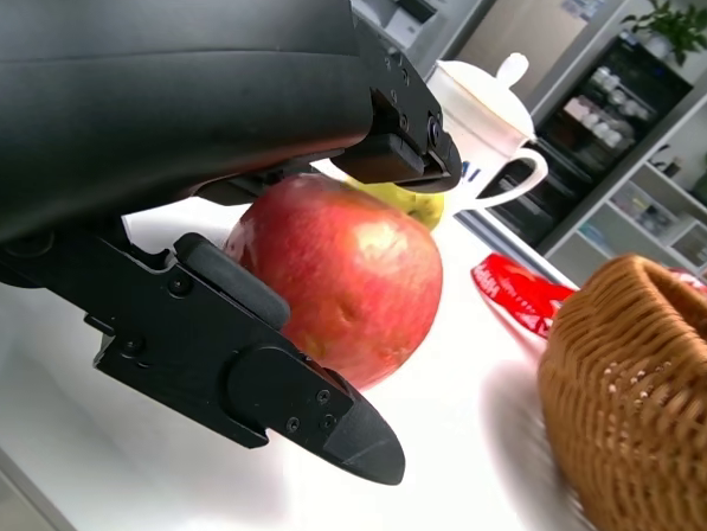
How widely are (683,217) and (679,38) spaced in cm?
114.7

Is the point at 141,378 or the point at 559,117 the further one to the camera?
the point at 559,117

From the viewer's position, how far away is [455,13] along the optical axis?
289.1cm

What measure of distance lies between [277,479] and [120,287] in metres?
0.09

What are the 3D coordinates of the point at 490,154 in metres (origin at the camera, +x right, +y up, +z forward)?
(0.099, 0.080, 0.335)

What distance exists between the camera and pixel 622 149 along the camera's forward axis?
3166 mm

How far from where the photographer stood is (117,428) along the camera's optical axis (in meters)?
0.13

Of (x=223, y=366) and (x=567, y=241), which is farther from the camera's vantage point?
(x=567, y=241)

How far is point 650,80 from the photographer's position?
9.759 feet

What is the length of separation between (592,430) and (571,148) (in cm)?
346.0

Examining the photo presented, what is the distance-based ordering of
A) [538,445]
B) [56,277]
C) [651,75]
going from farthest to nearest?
[651,75] > [538,445] > [56,277]

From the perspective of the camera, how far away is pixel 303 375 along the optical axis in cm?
9.9

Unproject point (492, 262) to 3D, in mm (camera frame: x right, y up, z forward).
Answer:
(102, 2, 342)

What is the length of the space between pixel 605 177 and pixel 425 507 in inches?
142.73

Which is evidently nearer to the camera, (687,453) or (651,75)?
(687,453)

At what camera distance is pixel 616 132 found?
10.239ft

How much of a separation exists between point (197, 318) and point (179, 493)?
6.2 centimetres

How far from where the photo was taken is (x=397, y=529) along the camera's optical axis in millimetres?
148

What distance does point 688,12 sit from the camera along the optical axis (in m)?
2.86

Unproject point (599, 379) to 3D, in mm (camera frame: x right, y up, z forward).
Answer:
(94, -44, 175)

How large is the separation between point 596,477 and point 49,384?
0.620 ft

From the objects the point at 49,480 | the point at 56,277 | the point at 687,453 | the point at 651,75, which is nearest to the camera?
the point at 56,277

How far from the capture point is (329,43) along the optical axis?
82mm
